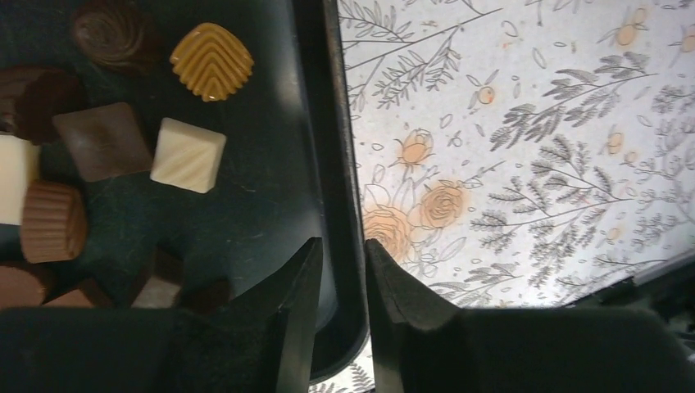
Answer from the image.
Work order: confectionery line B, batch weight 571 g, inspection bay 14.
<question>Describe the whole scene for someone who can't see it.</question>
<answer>A dark tray on the left holds a scattering of molded sweets in brown, cream and caramel colors. To the right is a pale cloth printed with orange flowers and grey leaves. Two dark gripper fingers reach in from the bottom, near the tray's edge.</answer>
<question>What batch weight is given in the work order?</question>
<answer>The batch weight is 571 g.</answer>
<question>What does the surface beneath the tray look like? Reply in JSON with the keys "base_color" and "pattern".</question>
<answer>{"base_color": "white", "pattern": "flowers and leafy sprigs"}</answer>
<question>After a 3 cm push forward along its pointing axis, is the end effector still shy of the black tray @ (324, 164)?</question>
<answer>yes</answer>
<question>does the tool need to go right to center on the black tray @ (324, 164)</question>
<answer>no</answer>
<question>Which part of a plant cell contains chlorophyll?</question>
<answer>The chloroplast</answer>
<question>How close are the fingertips to the flowered table cover @ (533, 164), distance-wise? (in cm) A rough figure will do. Digits only.</question>
<answer>13</answer>
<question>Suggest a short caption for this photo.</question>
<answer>Assorted chocolates on a dark tray</answer>
<question>What is the distance that the fingertips are from the chocolate @ (187, 155)? (in cm) A rough figure will do. Digits only.</question>
<answer>8</answer>
